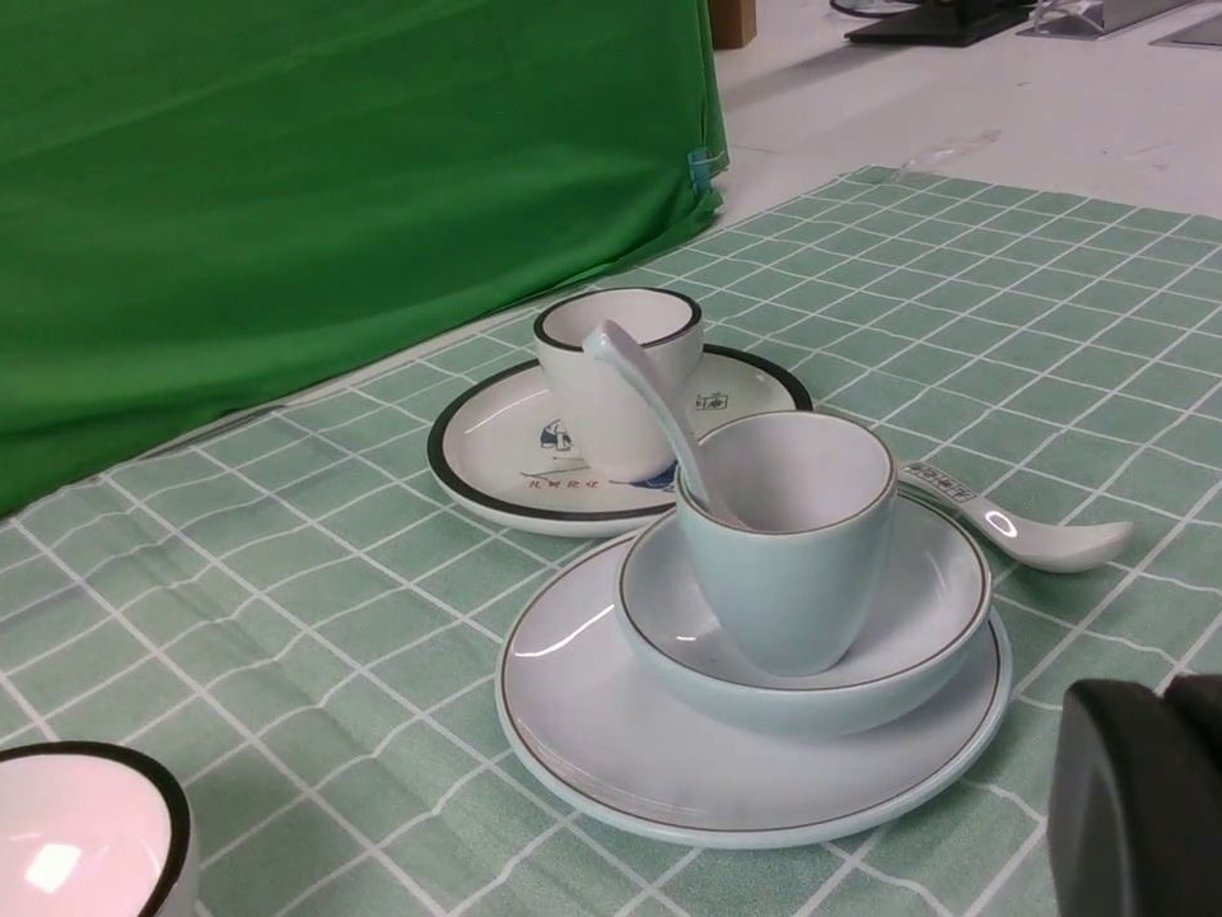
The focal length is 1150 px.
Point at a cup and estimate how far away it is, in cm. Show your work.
Location: (801, 466)
Edge pixels: (685, 543), (890, 543)
Apparent span = 890 - 685 = 205 px
True span: about 6.6 cm
Distance = focal length * true span / apparent span = 1150 * 6.6 / 205 = 37.0 cm
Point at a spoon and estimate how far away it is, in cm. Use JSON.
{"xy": [1060, 549], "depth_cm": 45.7}
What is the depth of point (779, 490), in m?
0.413
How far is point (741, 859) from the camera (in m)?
0.352
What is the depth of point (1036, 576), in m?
0.469
